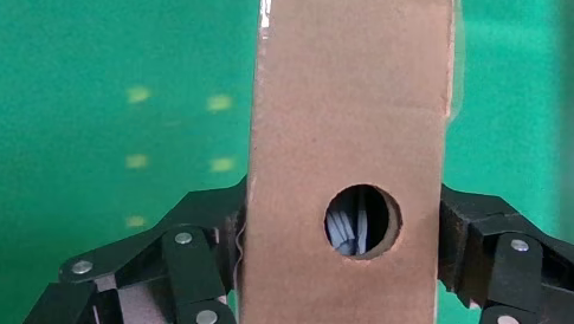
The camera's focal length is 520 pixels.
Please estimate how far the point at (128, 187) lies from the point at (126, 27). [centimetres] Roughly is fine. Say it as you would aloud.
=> fourteen centimetres
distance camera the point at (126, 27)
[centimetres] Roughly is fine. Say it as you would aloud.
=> forty-six centimetres
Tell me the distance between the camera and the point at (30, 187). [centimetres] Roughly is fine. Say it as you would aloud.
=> forty-four centimetres
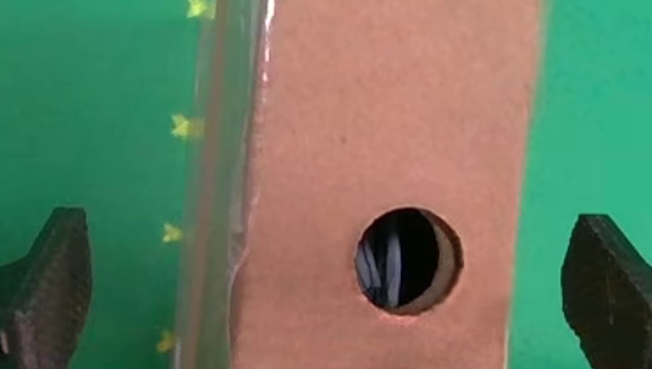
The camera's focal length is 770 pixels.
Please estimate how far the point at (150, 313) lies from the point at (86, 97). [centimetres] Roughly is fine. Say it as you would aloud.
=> eleven centimetres
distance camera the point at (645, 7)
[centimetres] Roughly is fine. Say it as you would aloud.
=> thirty-nine centimetres
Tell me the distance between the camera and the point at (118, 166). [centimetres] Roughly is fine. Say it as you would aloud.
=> thirty-six centimetres
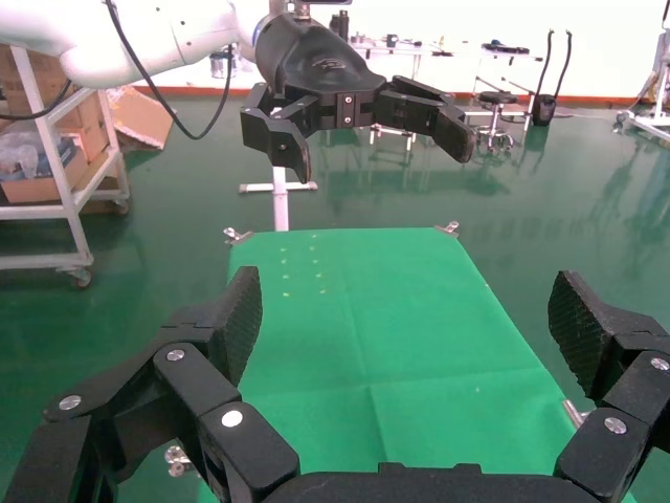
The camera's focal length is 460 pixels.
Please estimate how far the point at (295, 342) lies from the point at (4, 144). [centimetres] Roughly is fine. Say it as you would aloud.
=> one hundred thirty-nine centimetres
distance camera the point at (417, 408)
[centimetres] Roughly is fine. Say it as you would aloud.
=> seventy-two centimetres
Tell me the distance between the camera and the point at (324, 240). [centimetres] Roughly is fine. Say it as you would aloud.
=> one hundred seventeen centimetres
